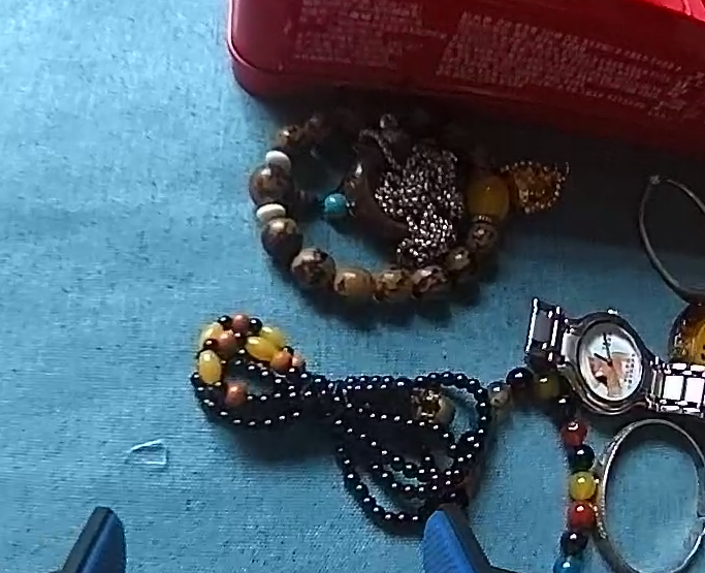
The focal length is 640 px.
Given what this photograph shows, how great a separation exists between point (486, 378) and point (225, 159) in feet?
0.320

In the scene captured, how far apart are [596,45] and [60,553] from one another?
20.2 cm

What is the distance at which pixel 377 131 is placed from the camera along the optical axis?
0.188m

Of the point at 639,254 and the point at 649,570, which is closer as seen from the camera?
the point at 649,570

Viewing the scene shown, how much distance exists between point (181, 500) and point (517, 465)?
0.090 meters

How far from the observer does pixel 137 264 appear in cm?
16.4

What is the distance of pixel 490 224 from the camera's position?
0.183m

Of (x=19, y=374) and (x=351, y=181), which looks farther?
(x=351, y=181)

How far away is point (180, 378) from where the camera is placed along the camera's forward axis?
15.5cm

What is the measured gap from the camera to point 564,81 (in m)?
0.185

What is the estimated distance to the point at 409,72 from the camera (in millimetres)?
182

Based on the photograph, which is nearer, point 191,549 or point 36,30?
point 191,549

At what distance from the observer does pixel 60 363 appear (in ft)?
0.490

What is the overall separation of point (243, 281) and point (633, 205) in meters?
0.139

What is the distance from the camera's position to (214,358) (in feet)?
0.473

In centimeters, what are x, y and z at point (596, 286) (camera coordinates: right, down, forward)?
(7.8, -0.1, 19.3)

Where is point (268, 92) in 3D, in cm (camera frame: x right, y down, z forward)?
(-2.4, -6.0, 18.8)

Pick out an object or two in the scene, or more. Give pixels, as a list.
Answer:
- brown bead bracelet (378, 229)
- black bead necklace (378, 436)
